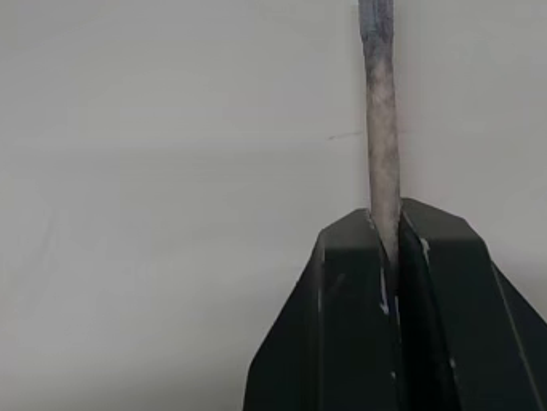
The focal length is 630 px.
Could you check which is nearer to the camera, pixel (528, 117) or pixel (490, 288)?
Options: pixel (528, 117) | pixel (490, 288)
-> pixel (490, 288)
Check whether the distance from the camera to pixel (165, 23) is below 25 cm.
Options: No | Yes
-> Yes
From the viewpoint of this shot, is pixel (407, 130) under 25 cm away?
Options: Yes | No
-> Yes
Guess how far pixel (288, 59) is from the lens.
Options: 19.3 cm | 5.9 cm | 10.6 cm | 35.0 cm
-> 10.6 cm
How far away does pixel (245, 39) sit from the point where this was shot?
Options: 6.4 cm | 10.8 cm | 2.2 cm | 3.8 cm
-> 10.8 cm
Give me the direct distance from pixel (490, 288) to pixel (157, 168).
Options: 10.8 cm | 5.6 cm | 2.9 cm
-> 5.6 cm
